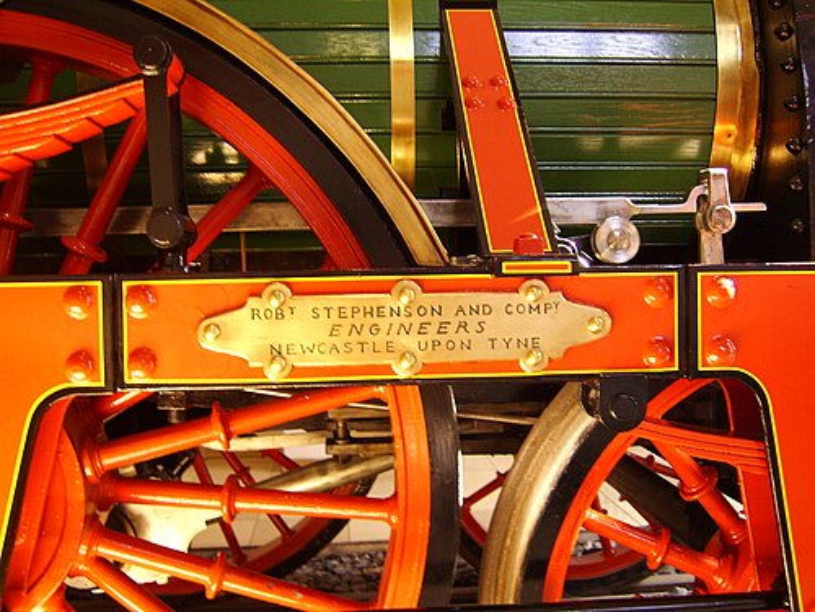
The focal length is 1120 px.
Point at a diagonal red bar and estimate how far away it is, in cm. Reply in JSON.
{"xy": [494, 133], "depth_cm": 176.8}
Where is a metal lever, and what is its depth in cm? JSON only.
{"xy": [165, 157], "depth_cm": 163.7}
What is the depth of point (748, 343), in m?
1.644
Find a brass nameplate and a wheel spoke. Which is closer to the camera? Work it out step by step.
Brass nameplate: pixel (403, 327), depth ≈ 159.8 cm
Wheel spoke: pixel (220, 426), depth ≈ 180.0 cm
Comparison: 159.8 < 180.0
Answer: brass nameplate
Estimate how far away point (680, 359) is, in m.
1.636
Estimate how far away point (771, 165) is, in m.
1.942
